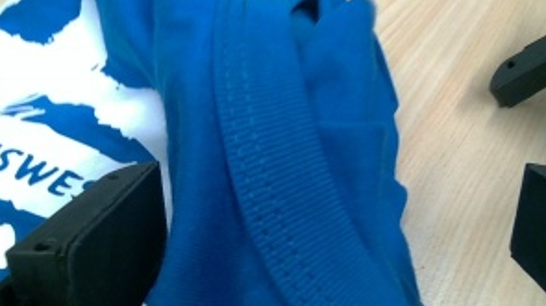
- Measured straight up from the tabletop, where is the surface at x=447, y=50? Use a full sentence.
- The surface at x=447, y=50 is 0.0 centimeters above the tabletop.
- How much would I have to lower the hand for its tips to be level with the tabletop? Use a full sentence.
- The fingertips are 3.2 centimeters off the tabletop.
